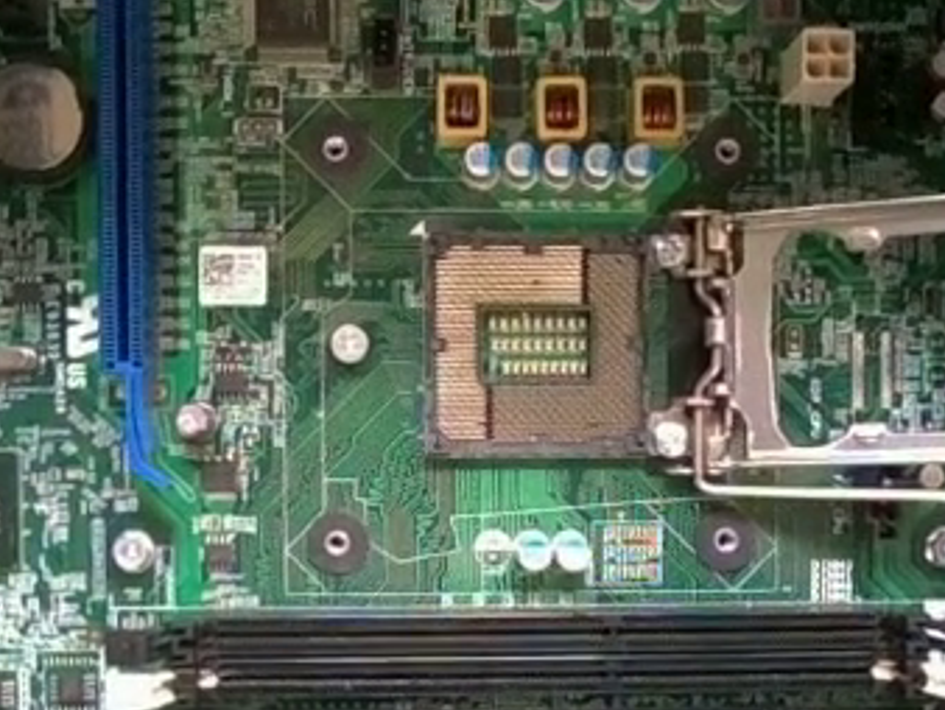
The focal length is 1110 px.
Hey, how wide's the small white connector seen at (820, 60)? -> 13 millimeters.
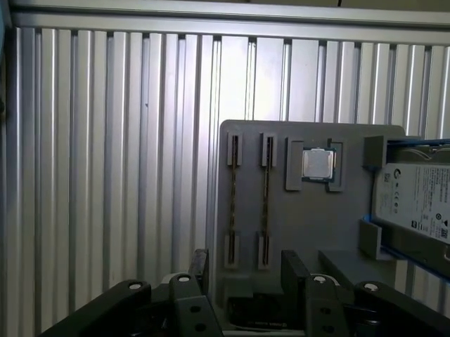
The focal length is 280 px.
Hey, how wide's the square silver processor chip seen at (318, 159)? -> 32 millimeters.
